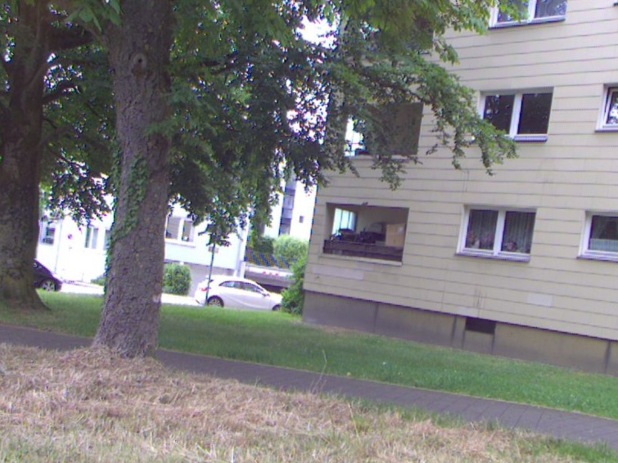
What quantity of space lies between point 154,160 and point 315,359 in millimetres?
5945

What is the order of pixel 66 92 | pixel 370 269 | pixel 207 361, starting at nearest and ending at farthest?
pixel 207 361 → pixel 66 92 → pixel 370 269

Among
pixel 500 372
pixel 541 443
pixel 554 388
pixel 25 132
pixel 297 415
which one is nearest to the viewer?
pixel 297 415

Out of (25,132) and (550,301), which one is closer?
(25,132)

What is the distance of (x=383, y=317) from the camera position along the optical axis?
20.7 m

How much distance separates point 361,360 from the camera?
13557 mm

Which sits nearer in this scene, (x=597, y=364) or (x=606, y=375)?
(x=606, y=375)

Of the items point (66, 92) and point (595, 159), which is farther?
point (66, 92)

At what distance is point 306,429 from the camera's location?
20.0ft

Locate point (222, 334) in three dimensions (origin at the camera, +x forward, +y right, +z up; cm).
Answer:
(1597, -172, -197)

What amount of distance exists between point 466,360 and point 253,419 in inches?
422

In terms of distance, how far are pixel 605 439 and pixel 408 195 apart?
12.8 metres

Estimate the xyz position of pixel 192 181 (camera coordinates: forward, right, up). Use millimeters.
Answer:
(18290, -2590, 1066)

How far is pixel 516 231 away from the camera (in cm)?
1900

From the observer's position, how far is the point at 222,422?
235 inches

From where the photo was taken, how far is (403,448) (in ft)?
18.9

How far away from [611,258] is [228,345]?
849 cm

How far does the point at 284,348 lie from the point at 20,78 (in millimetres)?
7267

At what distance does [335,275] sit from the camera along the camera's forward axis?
21918 mm

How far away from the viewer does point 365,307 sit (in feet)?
69.4

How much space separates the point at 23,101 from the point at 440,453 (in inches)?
497

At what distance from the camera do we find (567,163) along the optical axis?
17.8 meters

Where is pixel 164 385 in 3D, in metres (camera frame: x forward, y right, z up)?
(7.17, -1.30, -1.33)
